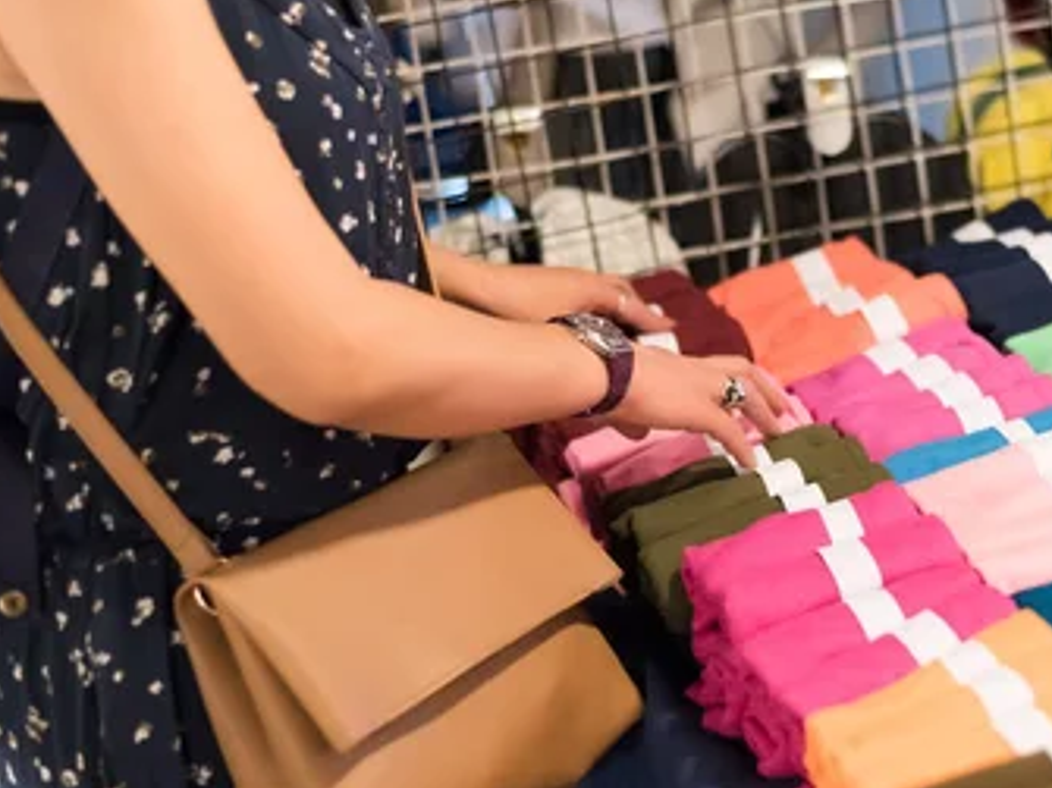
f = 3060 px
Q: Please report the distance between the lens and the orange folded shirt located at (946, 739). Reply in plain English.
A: Approximately 1.91 m.
